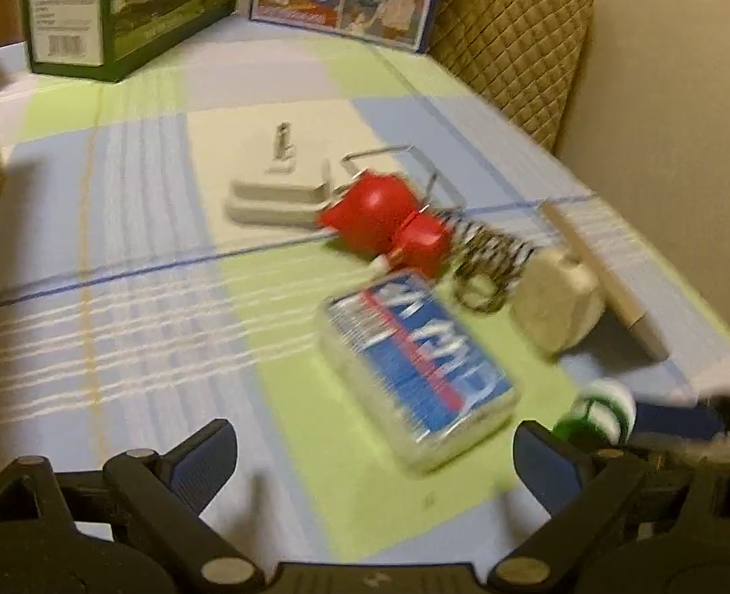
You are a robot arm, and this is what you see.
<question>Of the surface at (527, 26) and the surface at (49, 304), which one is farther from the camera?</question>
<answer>The surface at (527, 26).</answer>
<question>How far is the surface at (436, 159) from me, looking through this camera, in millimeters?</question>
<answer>381 millimetres.</answer>
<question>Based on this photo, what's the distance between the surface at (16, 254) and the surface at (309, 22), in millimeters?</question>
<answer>456 millimetres.</answer>
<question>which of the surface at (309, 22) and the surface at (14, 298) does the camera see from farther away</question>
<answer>The surface at (309, 22).</answer>
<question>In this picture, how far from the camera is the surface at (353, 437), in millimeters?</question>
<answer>206 millimetres.</answer>
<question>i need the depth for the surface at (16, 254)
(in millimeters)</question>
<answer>242 millimetres.</answer>
